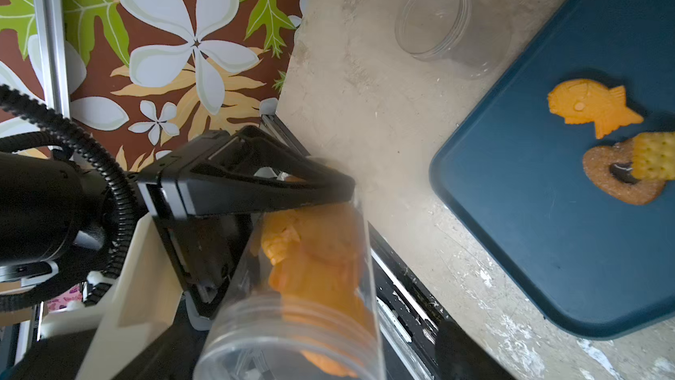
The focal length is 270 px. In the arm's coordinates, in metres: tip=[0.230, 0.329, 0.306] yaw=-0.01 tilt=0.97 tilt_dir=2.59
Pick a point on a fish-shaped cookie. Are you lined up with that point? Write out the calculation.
Fish-shaped cookie: pixel (590, 108)
Spot straight below the gripper: (537, 233)
Offset right in the picture ≈ 0.038 m
Offset up in the picture ≈ 0.109 m
Picture right, in the arm's axes = (cos(yaw), sin(yaw)) = (cos(-0.01), sin(-0.01)) = (1.000, -0.010)
Picture up, in the arm's axes = (-sin(yaw), cos(yaw)) = (0.010, 1.000)
Move = offset right · picture right + offset up · picture up = 0.038 · (1.000, -0.010) + 0.109 · (0.010, 1.000) = (0.039, 0.109) m
Target = tip + move = (0.230, 0.329) + (0.039, 0.109) = (0.269, 0.438) m
Distance to move = √(0.039² + 0.109²) = 0.116 m
Lined up (within 0.02 m)? 0.116 ≥ 0.02, so no
